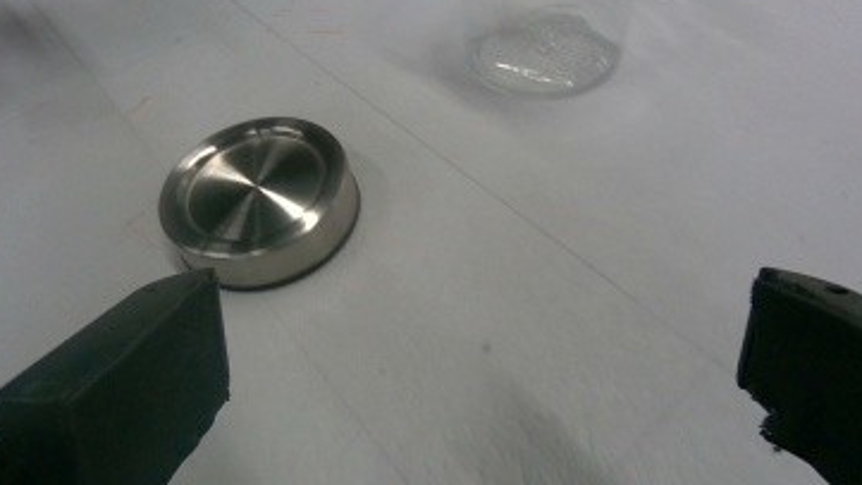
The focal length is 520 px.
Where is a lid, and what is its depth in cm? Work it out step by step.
Pixel: (259, 199)
Edge pixels: (168, 238), (350, 170)
Span in pixels = sqrt((350 - 168)^2 + (238 - 170)^2) = 194 px
Real span: about 6.8 cm
Distance from the camera = focal length * real span / span in pixels = 520 * 6.8 / 194 = 18.2 cm
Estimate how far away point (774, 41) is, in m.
0.246
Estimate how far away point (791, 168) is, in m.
0.198
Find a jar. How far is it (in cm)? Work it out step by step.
Pixel: (545, 48)
Edge pixels: (466, 32), (624, 32)
Span in pixels = 624 - 466 = 158 px
Real span: about 8.0 cm
Distance from the camera = focal length * real span / span in pixels = 520 * 8.0 / 158 = 26.3 cm
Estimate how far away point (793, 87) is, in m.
0.225
